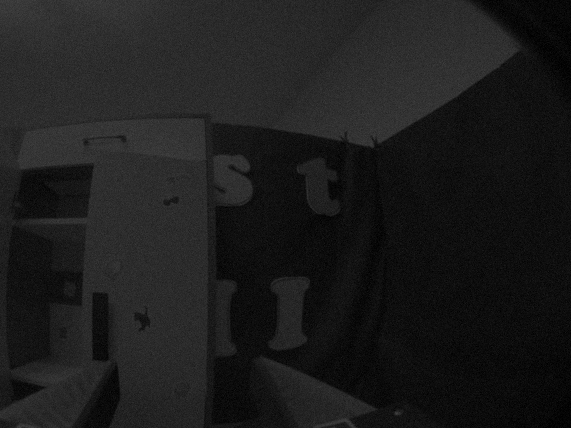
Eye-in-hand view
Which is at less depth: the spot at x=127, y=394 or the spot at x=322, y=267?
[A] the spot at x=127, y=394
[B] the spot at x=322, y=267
A
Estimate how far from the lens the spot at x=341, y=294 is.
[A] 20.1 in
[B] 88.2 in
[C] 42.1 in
C
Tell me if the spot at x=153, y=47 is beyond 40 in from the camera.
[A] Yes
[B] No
A
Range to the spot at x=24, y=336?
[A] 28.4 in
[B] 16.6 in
B
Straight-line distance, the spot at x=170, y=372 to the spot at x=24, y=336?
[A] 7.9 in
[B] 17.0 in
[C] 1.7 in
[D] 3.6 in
B
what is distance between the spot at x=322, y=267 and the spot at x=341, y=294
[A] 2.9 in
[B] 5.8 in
B
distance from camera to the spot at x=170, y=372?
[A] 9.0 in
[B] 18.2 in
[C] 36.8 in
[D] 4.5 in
B
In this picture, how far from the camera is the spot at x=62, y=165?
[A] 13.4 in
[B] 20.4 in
B
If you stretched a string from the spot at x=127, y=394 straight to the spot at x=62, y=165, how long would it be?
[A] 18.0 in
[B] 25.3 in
B
